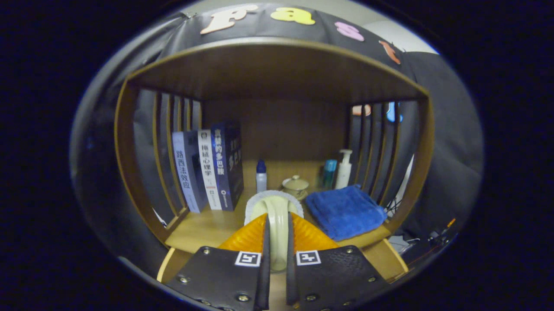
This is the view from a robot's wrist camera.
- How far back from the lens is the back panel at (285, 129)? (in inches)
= 18.3
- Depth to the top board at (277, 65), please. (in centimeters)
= 17.7
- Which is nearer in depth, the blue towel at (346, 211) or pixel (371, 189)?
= blue towel at (346, 211)
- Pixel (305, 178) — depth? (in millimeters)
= 523
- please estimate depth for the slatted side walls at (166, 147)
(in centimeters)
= 23.8
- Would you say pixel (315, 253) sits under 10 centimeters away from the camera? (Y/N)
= Y.
